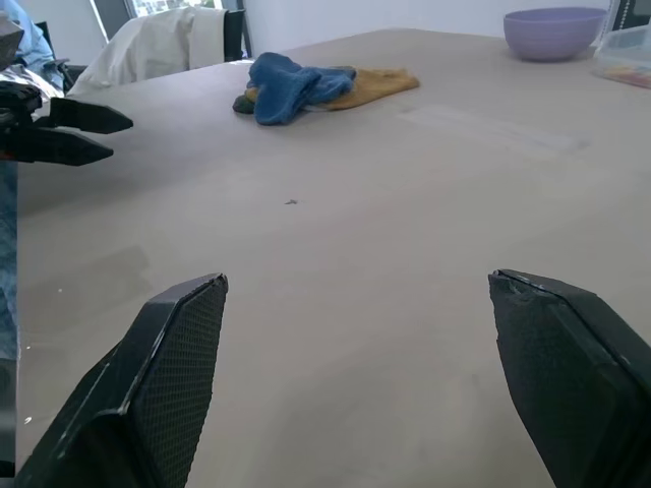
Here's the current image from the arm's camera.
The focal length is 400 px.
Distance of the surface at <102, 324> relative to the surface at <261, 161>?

approximately 19.7 cm

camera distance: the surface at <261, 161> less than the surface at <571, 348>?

nope

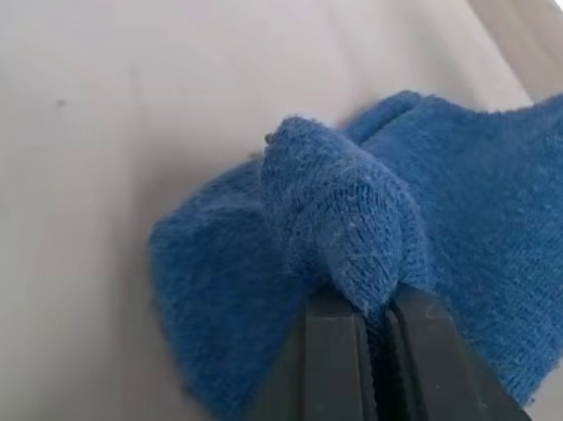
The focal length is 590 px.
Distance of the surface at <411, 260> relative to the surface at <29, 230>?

approximately 6.8 cm

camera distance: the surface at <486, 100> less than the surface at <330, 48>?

nope

